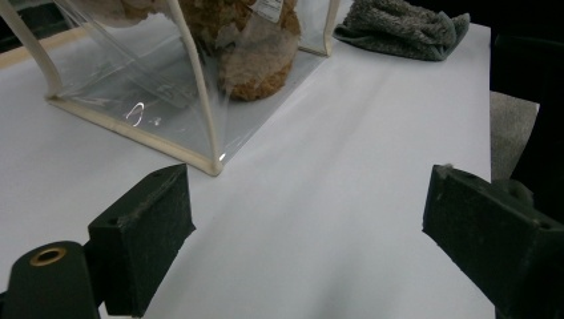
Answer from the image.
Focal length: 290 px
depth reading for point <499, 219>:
7 cm.
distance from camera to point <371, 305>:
17 cm.
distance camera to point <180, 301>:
17 cm.
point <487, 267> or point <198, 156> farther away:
Point <198, 156>.
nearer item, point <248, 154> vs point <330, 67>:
Point <248, 154>.
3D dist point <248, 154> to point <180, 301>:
12 cm.
